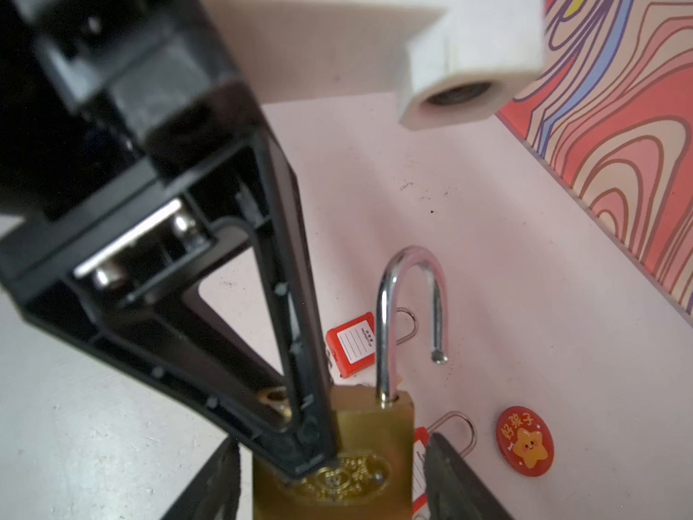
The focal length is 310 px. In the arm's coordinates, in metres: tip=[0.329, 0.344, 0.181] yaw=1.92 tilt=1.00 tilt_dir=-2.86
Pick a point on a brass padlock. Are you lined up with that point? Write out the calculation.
Brass padlock: pixel (347, 509)
Spot straight below the gripper: (324, 451)
Offset right in the picture ≈ 0.008 m
Offset up in the picture ≈ -0.014 m
Picture right, in the arm's axes = (cos(yaw), sin(yaw)) = (cos(1.92), sin(1.92)) = (-0.342, 0.940)
Picture up, in the arm's axes = (-sin(yaw), cos(yaw)) = (-0.940, -0.342)
Move = offset right × picture right + offset up × picture up = 0.008 × (-0.342, 0.940) + (-0.014) × (-0.940, -0.342) = (0.010, 0.012) m
Target = tip + move = (0.329, 0.344) + (0.010, 0.012) = (0.339, 0.356) m
Length of the move = √(0.010² + 0.012²) = 0.016 m
Lined up (within 0.02 m)? 0.016 < 0.02, so yes
